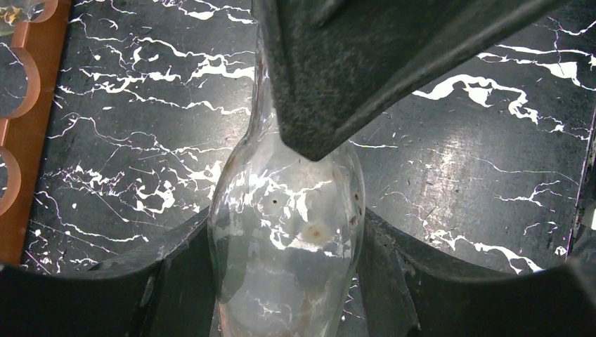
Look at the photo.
1. How close are the fingertips to the bottle at [286, 221], distance-wise? In mm, please.
45 millimeters
